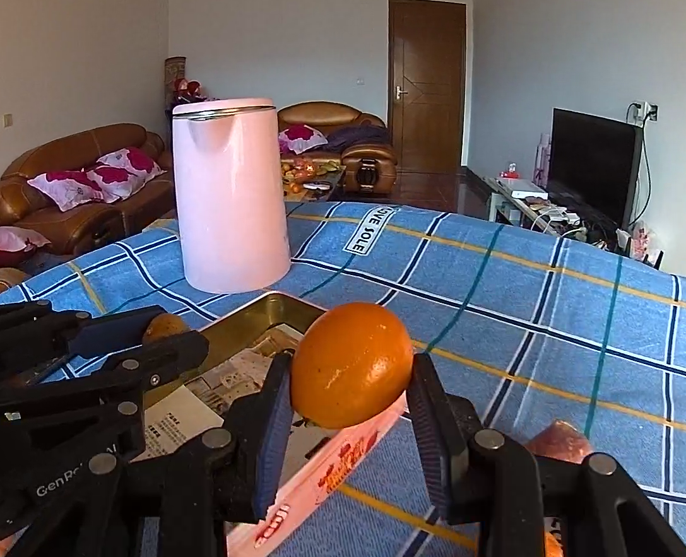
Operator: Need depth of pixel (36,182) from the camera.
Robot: About 174 centimeters
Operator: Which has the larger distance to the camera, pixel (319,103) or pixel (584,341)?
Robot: Pixel (319,103)
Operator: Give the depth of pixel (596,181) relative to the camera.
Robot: About 145 centimeters
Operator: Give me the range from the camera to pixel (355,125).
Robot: About 367 centimeters
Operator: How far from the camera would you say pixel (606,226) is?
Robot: About 136 centimeters
